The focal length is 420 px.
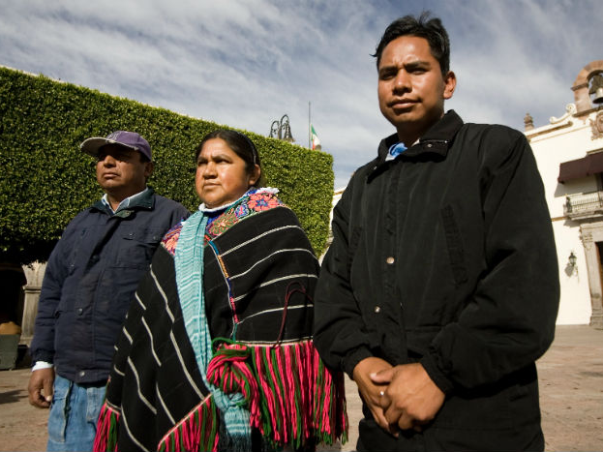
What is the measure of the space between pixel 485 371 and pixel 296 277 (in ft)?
3.37

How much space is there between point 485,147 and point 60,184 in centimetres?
1019

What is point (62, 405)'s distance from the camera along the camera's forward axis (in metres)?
2.19

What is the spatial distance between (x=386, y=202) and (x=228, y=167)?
3.46 feet

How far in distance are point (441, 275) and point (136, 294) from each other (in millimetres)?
1596

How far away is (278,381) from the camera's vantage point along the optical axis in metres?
1.78

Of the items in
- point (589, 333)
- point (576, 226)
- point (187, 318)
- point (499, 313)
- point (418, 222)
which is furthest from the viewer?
point (576, 226)

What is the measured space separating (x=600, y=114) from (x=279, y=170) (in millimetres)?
16147

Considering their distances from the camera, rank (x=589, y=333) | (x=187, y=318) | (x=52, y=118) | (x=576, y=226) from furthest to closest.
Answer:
(x=576, y=226) > (x=589, y=333) > (x=52, y=118) > (x=187, y=318)

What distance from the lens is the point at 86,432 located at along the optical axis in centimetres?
219

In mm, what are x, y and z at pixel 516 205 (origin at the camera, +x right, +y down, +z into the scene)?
(631, -60, 1243)

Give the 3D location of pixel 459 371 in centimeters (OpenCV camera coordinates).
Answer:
(43, 39, 114)

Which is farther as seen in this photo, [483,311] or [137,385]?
[137,385]

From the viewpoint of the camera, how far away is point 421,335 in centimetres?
126

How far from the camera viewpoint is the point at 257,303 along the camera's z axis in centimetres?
194

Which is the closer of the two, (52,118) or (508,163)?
(508,163)

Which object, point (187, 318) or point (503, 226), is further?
point (187, 318)

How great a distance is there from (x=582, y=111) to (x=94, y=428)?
23.8m

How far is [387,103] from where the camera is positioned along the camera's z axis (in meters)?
1.55

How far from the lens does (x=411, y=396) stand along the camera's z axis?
118 centimetres

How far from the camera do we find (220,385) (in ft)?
5.59

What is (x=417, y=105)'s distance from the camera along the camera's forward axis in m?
1.51

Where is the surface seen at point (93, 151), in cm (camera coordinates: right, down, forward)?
(-140, -50, 276)
